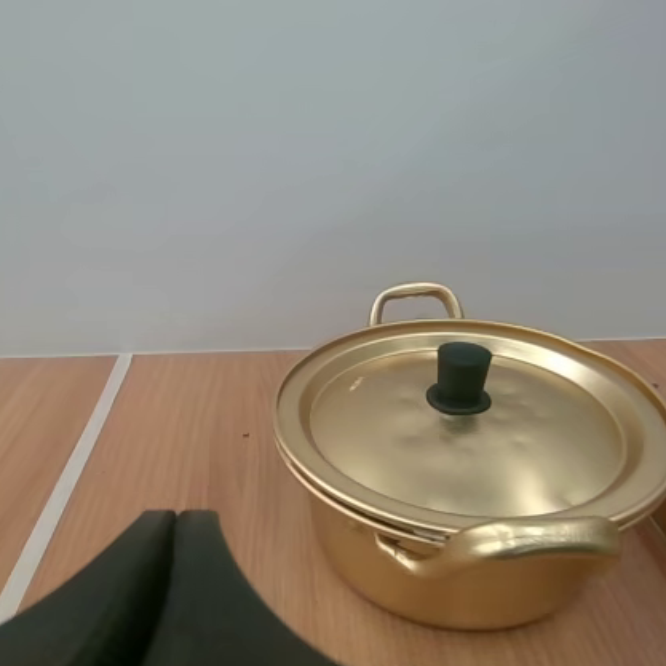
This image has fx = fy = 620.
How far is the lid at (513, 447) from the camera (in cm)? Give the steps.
Real size ≈ 16.7 cm
Endpoints: (305, 358), (652, 506)
Apparent size = √((652 − 305)² + (506 − 358)²) = 377 px
Depth = focal length × real size / apparent size = 620 × 16.7 / 377 = 27.5 cm
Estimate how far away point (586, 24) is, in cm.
37.1
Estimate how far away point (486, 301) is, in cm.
46.7
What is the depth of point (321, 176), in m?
0.429
